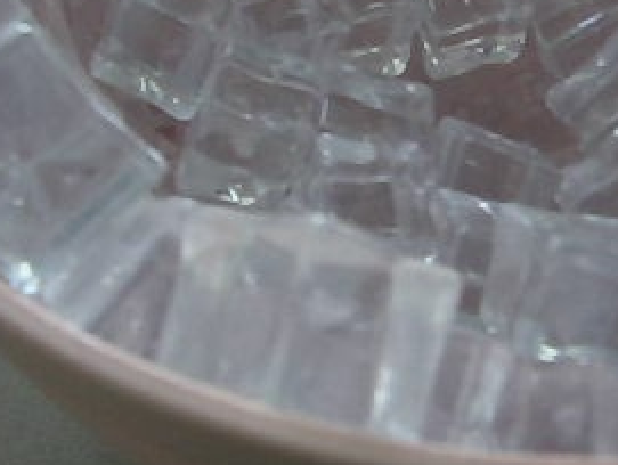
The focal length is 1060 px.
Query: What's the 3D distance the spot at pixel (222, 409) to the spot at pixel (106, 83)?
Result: ~11.8 cm
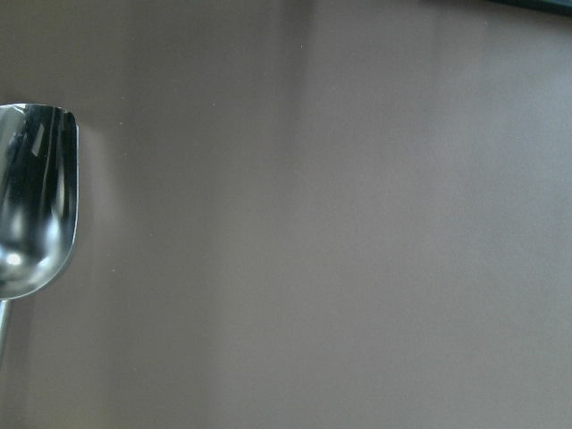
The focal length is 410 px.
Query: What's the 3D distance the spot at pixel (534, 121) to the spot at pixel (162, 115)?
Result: ~29.9 cm
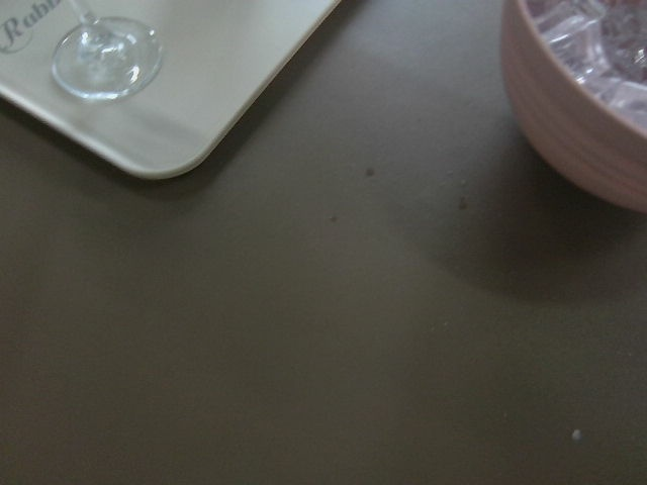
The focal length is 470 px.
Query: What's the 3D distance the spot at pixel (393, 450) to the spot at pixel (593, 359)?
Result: ~12.5 cm
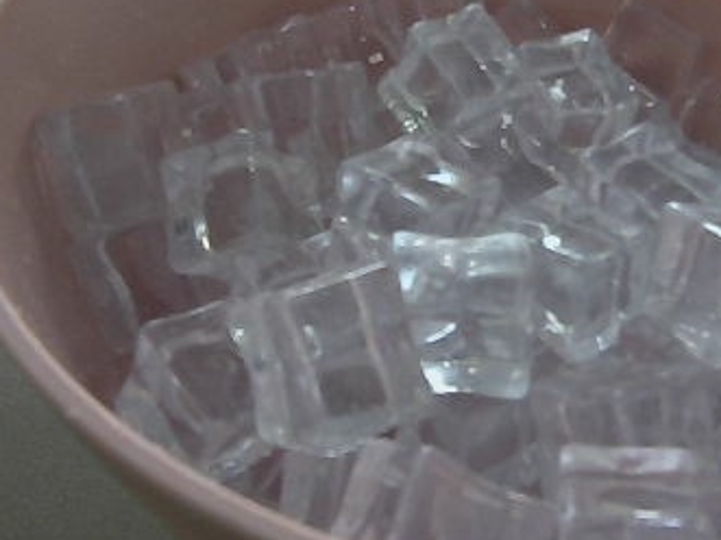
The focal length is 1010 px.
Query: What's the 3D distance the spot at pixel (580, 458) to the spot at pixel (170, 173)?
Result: ~9.4 cm
